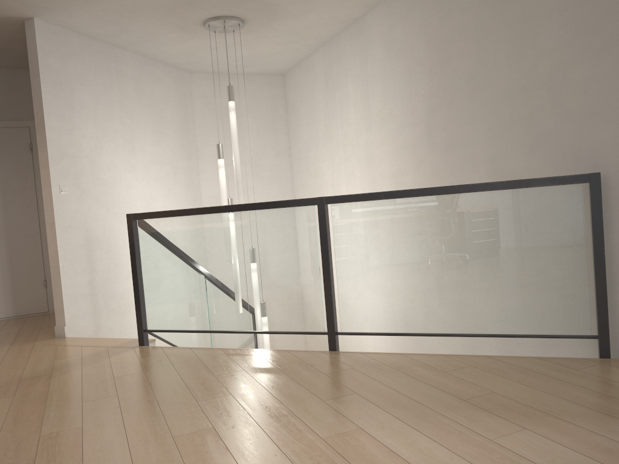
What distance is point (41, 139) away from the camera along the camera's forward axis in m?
4.53

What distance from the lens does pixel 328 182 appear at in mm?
6088

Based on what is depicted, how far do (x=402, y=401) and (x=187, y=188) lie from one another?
176 inches

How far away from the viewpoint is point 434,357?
3.15 metres

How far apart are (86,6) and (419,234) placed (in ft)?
10.7

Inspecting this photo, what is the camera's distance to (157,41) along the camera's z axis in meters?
5.33

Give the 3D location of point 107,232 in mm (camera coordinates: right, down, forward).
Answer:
(-1922, 9, 5095)

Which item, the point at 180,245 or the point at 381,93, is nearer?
the point at 180,245

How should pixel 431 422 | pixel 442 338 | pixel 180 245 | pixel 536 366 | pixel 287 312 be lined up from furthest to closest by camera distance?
pixel 442 338 > pixel 180 245 > pixel 287 312 > pixel 536 366 > pixel 431 422

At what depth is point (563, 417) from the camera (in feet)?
7.19

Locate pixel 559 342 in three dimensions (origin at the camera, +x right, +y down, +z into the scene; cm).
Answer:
(153, 68, 329)

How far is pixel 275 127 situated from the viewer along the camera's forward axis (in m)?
6.99

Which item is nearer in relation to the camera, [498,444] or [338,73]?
[498,444]

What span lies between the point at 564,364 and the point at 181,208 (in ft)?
14.8

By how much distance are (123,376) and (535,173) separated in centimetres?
284

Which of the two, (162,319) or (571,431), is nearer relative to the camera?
(571,431)

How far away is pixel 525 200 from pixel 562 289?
1.74 ft

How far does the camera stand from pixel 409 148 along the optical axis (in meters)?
4.56

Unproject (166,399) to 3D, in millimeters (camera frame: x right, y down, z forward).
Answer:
(-748, 877, 2803)

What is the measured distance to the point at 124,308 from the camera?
5.26m

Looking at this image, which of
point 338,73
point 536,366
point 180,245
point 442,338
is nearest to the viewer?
point 536,366

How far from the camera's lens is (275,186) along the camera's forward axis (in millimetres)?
7001

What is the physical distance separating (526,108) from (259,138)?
4.10 metres
